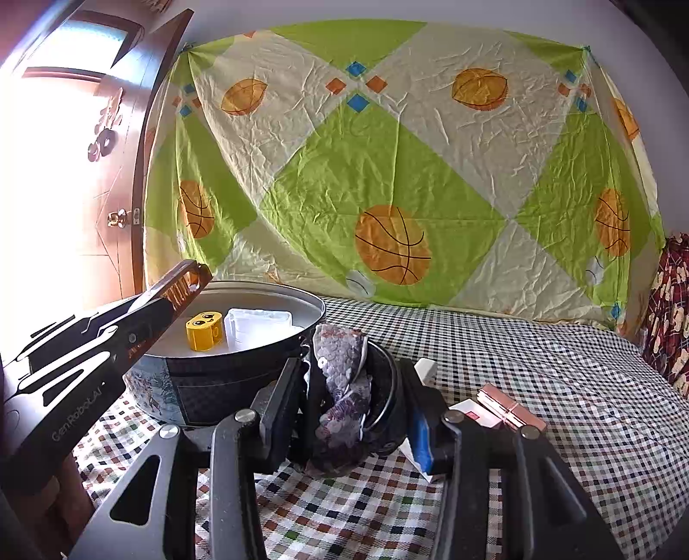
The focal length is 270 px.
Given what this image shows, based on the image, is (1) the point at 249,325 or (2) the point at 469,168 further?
(2) the point at 469,168

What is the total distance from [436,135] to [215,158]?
0.541 metres

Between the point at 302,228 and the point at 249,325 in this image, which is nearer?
the point at 249,325

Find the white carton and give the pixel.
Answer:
(411, 454)

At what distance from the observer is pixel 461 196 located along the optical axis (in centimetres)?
46.0

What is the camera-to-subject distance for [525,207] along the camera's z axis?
1.408 feet

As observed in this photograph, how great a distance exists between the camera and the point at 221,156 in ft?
1.848

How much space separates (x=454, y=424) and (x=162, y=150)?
0.917 m

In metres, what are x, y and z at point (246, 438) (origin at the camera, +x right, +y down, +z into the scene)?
(-0.030, 0.041, 0.065)

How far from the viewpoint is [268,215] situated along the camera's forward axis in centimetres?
57.5

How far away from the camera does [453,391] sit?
0.856 ft

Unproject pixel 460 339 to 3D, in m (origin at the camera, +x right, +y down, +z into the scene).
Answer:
(0.184, 0.070, 0.404)

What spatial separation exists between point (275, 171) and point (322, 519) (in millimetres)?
602

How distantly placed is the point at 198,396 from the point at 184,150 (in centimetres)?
71.3

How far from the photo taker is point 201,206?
23.35 inches

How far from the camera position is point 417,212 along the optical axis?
488 mm

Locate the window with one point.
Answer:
[56,172]

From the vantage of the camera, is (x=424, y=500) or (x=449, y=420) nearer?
(x=449, y=420)

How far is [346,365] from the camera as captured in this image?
0.341 feet
